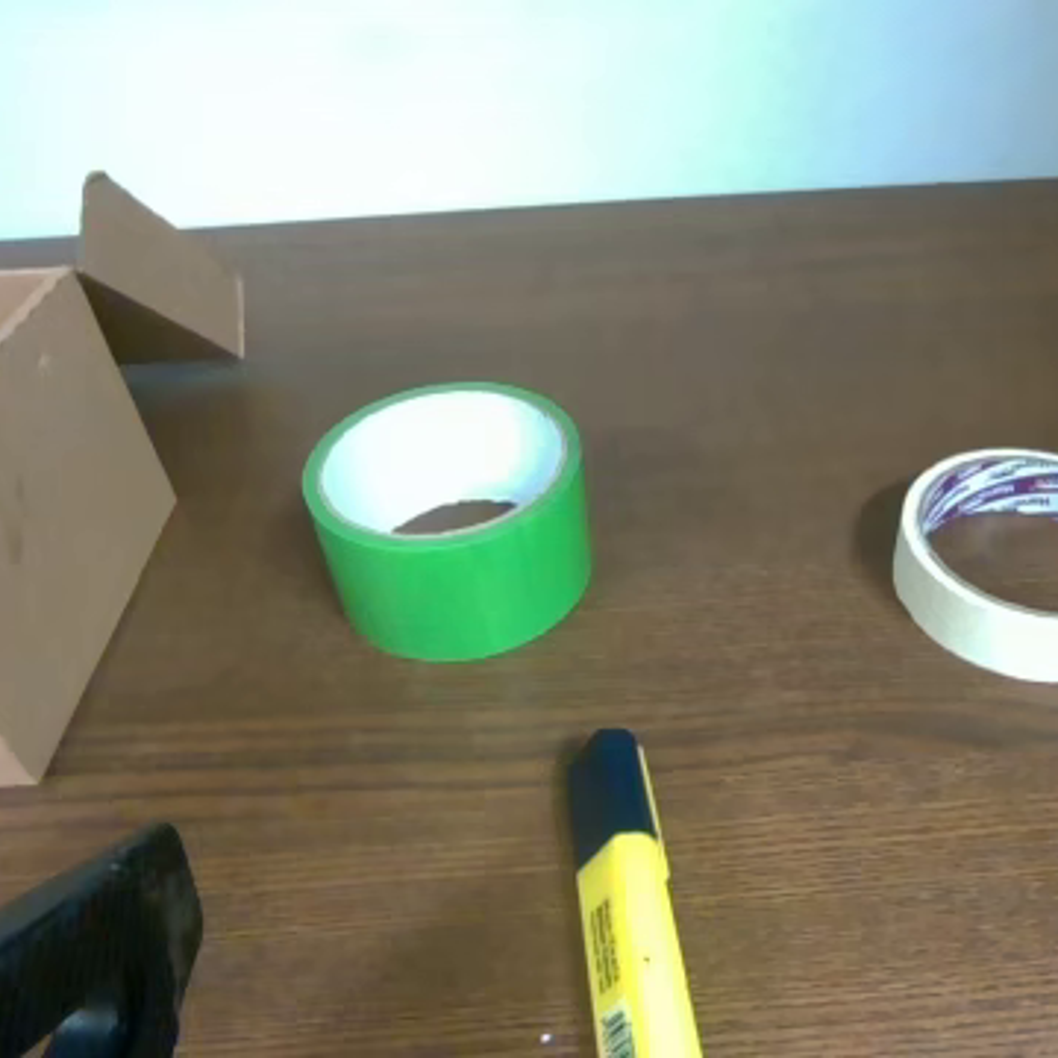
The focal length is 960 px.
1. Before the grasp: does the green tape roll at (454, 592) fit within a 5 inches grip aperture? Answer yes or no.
yes
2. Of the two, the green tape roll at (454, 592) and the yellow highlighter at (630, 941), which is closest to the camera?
the yellow highlighter
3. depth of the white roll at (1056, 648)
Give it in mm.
~291 millimetres
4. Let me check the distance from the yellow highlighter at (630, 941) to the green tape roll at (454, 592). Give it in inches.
~4.6 inches
